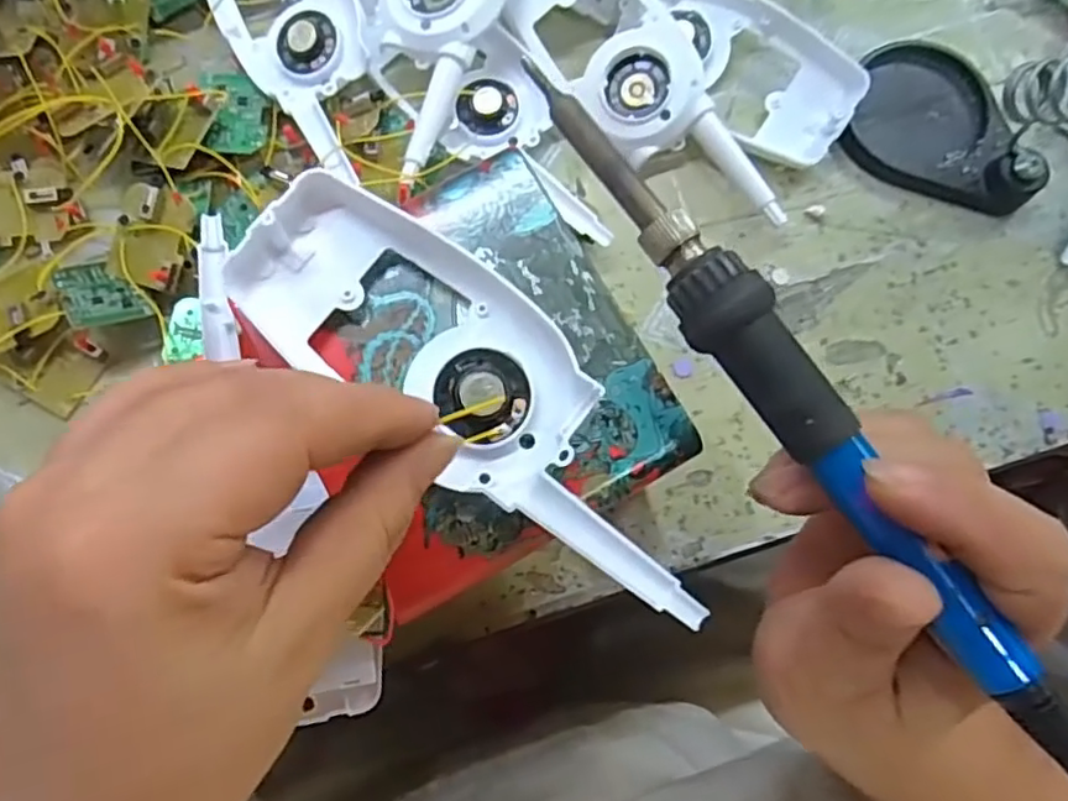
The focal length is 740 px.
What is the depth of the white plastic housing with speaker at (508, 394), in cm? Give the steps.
Endpoints: (241, 240), (707, 613)
Physical size ~ 17.5 cm
Size in the image = sqrt((707 - 241)**2 + (613 - 240)**2) = 597 px
Depth = focal length * physical size / size in the image = 740 * 17.5 / 597 = 21.7 cm
